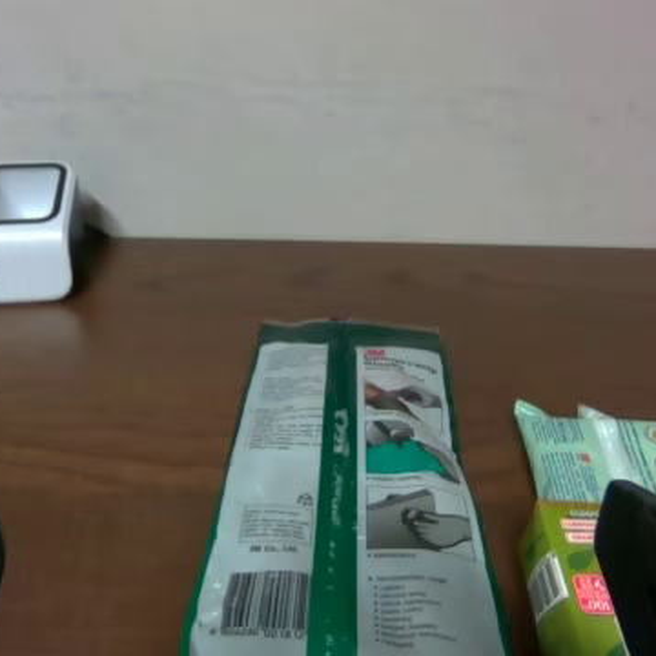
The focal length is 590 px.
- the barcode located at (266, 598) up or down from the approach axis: down
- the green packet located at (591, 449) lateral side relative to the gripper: right
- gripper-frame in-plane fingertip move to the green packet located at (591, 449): right: 16.4 cm / down: 12.3 cm
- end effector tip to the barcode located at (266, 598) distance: 17.8 cm
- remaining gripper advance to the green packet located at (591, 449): 19.2 cm
